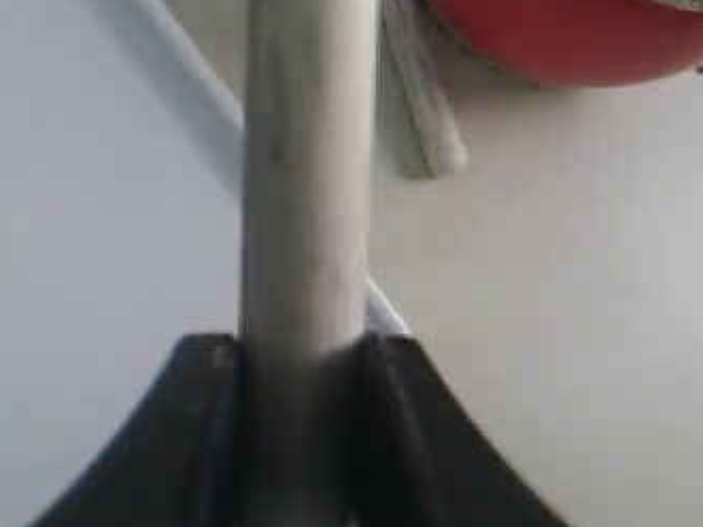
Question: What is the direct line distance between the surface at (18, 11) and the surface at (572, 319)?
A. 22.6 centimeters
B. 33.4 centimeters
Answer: A

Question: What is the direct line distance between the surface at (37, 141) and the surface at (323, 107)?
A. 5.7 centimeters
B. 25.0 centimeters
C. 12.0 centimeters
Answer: B

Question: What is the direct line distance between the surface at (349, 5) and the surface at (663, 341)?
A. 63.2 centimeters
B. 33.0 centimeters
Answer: B

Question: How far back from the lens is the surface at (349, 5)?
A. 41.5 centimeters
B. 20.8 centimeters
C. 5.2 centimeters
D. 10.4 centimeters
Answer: D

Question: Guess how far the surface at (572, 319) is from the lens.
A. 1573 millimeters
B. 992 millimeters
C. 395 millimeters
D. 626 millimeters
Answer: C

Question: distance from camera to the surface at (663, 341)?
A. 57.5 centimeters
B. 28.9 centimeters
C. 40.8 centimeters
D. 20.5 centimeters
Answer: C

